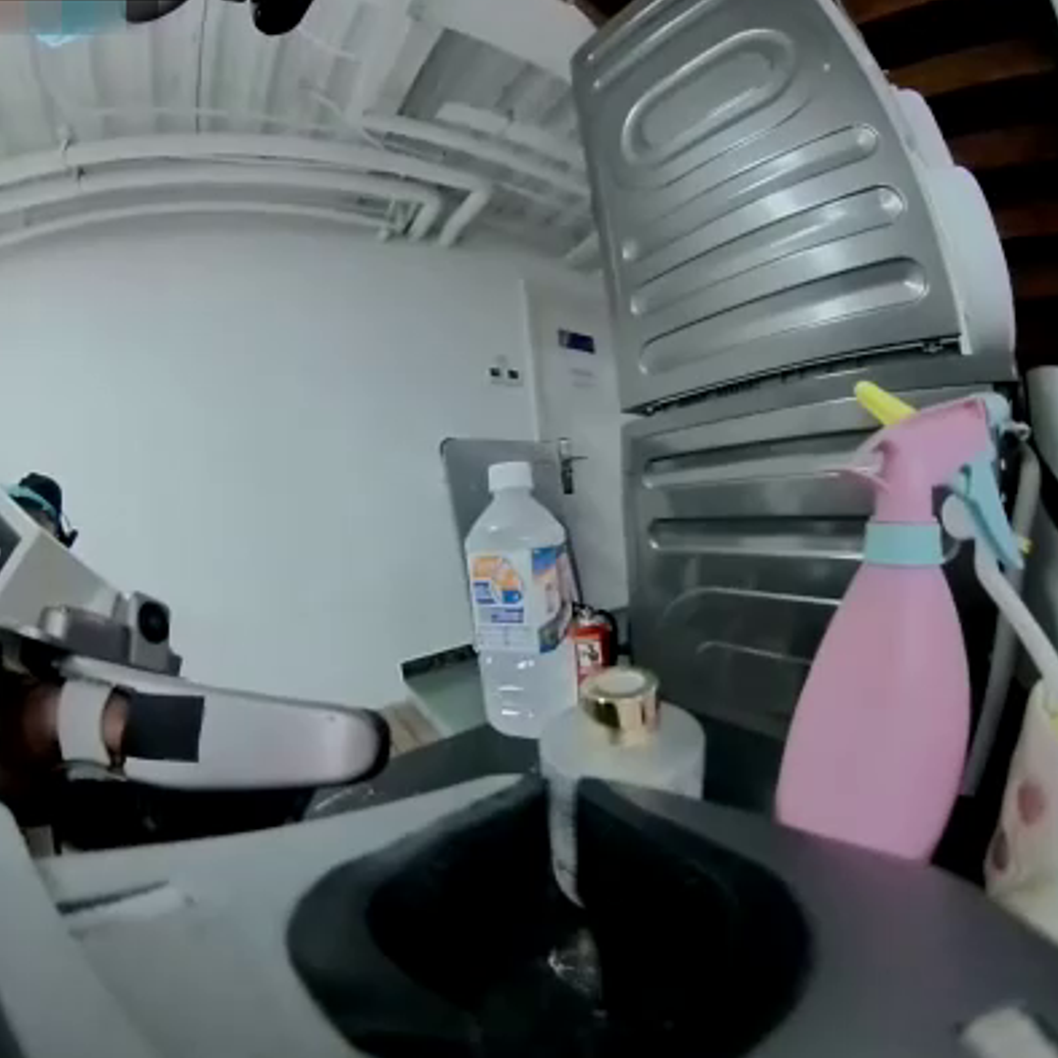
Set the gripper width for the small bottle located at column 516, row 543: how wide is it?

6.8 cm

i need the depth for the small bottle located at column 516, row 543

26.4 cm

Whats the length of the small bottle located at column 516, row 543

20.0 cm

